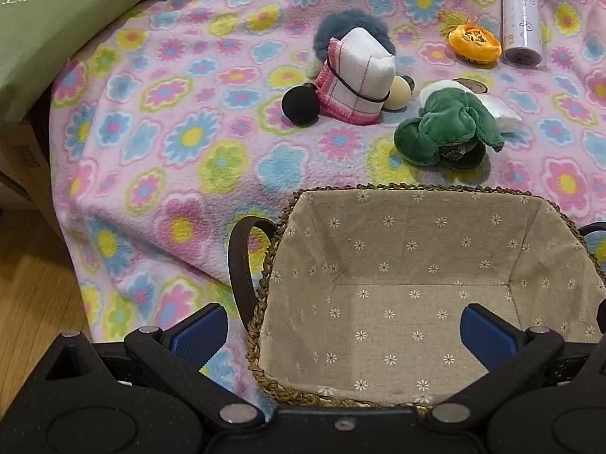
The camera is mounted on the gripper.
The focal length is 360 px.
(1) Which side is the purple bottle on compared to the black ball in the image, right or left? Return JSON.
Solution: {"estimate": "right"}
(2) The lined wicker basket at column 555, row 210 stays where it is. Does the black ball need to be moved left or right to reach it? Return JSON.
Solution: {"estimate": "right"}
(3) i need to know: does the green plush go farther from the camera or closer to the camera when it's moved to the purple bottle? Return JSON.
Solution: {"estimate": "farther"}
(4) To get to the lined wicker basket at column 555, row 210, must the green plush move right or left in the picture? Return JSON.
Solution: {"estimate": "right"}
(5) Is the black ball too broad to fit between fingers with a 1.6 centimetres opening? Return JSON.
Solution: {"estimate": true}
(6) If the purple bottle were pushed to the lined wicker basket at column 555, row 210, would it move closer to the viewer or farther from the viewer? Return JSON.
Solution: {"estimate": "closer"}
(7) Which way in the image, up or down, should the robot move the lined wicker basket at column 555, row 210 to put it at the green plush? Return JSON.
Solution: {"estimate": "up"}
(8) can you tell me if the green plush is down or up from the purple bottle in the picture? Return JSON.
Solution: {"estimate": "down"}
